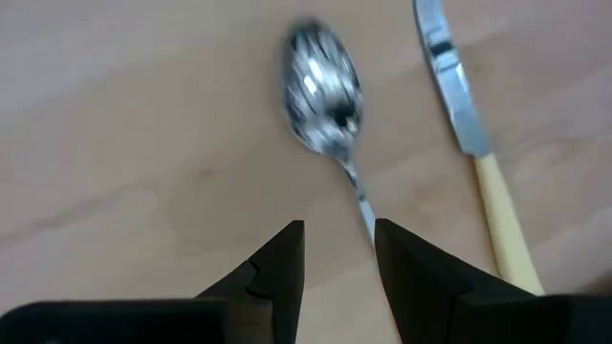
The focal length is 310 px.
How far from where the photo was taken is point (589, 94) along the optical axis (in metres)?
0.210

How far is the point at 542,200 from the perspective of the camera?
0.696 ft

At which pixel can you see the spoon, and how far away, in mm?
(325, 91), 140 mm

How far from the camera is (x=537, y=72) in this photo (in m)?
0.198

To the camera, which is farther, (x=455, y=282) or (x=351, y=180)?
(x=351, y=180)

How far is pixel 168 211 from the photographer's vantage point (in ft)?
0.512

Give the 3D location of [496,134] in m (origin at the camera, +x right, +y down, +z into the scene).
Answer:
(0.120, -0.026, 0.196)

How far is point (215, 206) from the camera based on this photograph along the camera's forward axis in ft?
0.528

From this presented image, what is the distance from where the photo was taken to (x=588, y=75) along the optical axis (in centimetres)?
20.8

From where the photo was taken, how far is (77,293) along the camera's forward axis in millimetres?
151

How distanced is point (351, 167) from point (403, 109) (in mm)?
46

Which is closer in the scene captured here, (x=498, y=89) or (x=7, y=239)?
(x=7, y=239)

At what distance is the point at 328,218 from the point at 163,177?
0.089 meters

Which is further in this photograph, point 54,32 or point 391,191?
point 391,191

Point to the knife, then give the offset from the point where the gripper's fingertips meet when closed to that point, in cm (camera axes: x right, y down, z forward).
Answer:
(459, 105), offset (8.0, -6.1, 7.5)

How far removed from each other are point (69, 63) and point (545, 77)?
0.885ft

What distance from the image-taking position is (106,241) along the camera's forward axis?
15.1 cm

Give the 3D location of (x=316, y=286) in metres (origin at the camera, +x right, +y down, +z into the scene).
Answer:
(0.004, 0.065, 0.180)

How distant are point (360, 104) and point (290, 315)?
0.111m
